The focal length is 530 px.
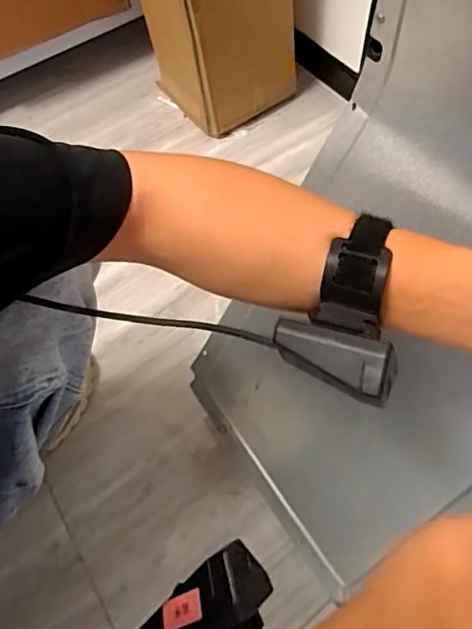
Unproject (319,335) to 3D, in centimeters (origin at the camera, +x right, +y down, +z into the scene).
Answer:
(4.8, 0.7, 32.1)

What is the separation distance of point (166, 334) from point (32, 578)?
31.8cm

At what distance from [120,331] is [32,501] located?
23.4 centimetres

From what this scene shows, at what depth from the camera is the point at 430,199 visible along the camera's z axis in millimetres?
432

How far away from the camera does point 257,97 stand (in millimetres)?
938

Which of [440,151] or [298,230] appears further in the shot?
[440,151]

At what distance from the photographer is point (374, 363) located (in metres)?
0.303

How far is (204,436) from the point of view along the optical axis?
2.529ft

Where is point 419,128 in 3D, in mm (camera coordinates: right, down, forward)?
(147, -152, 406)

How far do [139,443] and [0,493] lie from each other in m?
0.312

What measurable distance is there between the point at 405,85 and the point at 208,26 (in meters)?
0.569

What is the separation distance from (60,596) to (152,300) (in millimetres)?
371

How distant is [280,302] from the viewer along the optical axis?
33.3 centimetres

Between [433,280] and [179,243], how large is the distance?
0.480 ft

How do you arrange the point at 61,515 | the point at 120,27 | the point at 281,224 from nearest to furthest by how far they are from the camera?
the point at 281,224 < the point at 61,515 < the point at 120,27

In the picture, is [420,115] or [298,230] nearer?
[298,230]

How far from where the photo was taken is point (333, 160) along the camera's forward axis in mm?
486

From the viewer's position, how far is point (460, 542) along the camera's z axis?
0.759ft

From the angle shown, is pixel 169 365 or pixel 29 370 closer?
pixel 29 370

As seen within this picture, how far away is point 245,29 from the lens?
0.834m

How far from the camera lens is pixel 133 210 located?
12.45 inches

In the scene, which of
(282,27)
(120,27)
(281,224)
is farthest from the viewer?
(120,27)

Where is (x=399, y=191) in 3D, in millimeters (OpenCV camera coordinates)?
(141, -110, 450)
